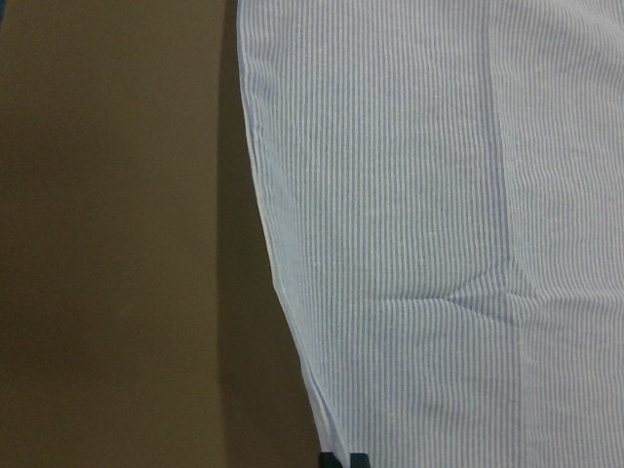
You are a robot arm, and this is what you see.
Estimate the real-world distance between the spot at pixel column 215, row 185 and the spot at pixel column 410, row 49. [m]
0.120 meters
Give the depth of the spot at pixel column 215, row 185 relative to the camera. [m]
0.200 meters
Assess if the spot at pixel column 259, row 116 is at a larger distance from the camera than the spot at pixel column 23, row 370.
Yes
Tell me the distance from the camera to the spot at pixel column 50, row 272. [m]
0.182 meters
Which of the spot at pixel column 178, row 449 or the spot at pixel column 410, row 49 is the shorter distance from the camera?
The spot at pixel column 178, row 449
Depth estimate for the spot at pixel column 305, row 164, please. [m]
0.210 meters
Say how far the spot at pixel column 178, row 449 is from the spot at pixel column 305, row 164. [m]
0.132 meters
